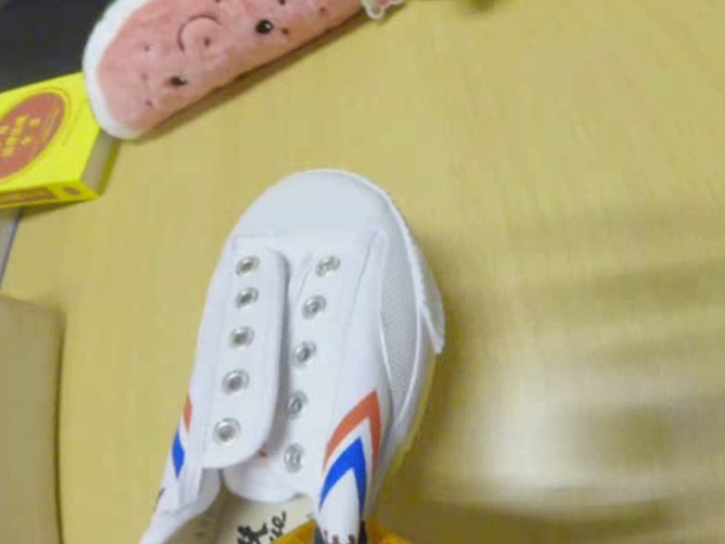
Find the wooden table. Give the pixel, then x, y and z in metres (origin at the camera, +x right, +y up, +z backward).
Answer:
[677,270], at (0.156, 0.003, -0.220)

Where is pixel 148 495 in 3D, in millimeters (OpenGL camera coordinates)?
(-147, -173, -298)

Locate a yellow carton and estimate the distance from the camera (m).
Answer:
(21, 145), 0.457 m

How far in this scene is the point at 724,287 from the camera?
0.673ft

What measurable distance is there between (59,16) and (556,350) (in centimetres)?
75.7

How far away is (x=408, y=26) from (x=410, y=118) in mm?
119

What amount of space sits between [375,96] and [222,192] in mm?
143

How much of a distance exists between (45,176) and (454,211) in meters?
0.40

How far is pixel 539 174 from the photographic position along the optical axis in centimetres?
27.5

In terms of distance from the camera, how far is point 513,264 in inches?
10.21

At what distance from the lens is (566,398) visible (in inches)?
8.60

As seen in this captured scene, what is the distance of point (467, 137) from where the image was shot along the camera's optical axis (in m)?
0.31

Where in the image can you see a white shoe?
(308, 350)

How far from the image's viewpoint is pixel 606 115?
0.892ft

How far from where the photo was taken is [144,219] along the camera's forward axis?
0.42 m

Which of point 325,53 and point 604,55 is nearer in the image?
point 604,55

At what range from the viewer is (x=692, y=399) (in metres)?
0.19

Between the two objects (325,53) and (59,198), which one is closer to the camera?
(325,53)

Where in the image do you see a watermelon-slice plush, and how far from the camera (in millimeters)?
(220, 24), 348 millimeters

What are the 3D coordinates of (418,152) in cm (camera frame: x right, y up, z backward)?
(3.6, 8.8, -32.0)

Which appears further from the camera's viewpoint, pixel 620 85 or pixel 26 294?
pixel 26 294
